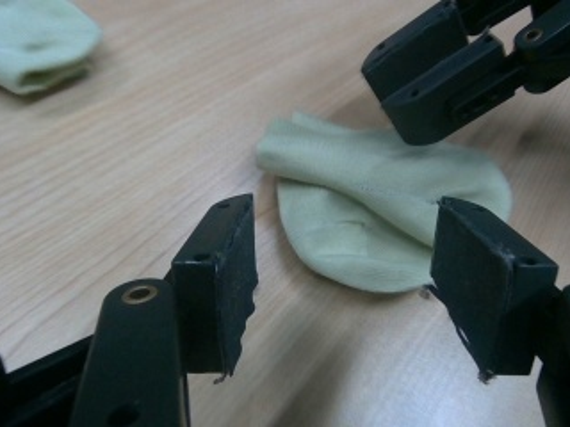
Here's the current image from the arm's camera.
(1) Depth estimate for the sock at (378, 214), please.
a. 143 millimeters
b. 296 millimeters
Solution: a
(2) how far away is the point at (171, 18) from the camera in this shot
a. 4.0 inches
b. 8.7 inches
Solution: b
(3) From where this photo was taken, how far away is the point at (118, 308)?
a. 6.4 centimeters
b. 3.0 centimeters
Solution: a
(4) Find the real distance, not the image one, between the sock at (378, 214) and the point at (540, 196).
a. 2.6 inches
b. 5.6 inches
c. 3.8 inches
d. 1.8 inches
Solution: c
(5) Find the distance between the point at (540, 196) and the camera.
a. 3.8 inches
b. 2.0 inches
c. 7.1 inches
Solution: c
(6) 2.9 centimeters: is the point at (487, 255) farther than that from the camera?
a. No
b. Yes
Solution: b
